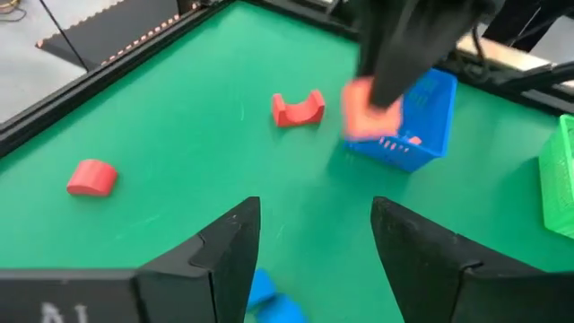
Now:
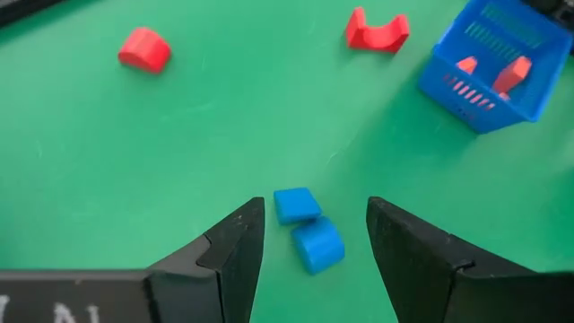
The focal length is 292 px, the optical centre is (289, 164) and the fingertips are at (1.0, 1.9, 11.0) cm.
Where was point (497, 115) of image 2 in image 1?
[415, 157]
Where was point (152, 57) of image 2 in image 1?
[98, 183]
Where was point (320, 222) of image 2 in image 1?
[278, 300]
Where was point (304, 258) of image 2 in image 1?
out of view
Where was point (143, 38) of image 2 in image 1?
[88, 169]
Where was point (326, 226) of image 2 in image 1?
[284, 301]
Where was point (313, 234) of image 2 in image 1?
[274, 313]
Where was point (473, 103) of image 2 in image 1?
[392, 150]
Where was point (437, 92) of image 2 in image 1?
[364, 148]
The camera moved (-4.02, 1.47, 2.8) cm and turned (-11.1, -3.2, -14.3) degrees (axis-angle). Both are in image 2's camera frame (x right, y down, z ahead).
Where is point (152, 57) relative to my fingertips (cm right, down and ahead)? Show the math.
Match in image 1: (98, 183)
Lens distortion: small
Corrected for the turn = (98, 183) rotated by (11.1, 3.2, 14.3) degrees = (125, 82)
Disparity in x = 125 - 152 = -27 px
Pixels from centre = 125 - 289 = -164 px
Depth = (focal length * move right - pixels from centre * move ahead) / disparity = (292 * (-4.02) - (-164) * 2.8) / (-27) = (-1173.84 - (-459.2)) / (-27) = -714.64 / (-27) = 26.5 cm
Right of the camera ~ -12.6 cm
Down from the camera ~ -9.8 cm
From the fingertips = (right, down, depth) - fingertips = (-12.6, -9.8, 26.5) - (1.0, 1.9, 11.0) = (-13.6, -11.7, 15.5) cm
Between the fingers? no
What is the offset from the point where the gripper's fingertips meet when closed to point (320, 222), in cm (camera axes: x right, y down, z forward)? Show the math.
Match in image 1: (278, 300)
Lens distortion: small
Corrected for the turn = (278, 300) rotated by (11.1, 3.2, 14.3) degrees = (270, 232)
Disparity in x = 270 - 320 = -50 px
Pixels from centre = 270 - 289 = -19 px
Depth = (focal length * move right - pixels from centre * move ahead) / disparity = (292 * (-4.02) - (-19) * 2.8) / (-50) = (-1173.84 - (-53.2)) / (-50) = -1120.64 / (-50) = 22.4 cm
Right of the camera = (x - centre x) * depth / focal length = (320 - 289) * 22.4 / 292 = 2.4 cm
Down from the camera = (y - centre y) * depth / focal length = (222 - 164) * 22.4 / 292 = 4.4 cm
From the fingertips = (right, down, depth) - fingertips = (2.4, 4.4, 22.4) - (1.0, 1.9, 11.0) = (1.4, 2.5, 11.4) cm
Between the fingers? no
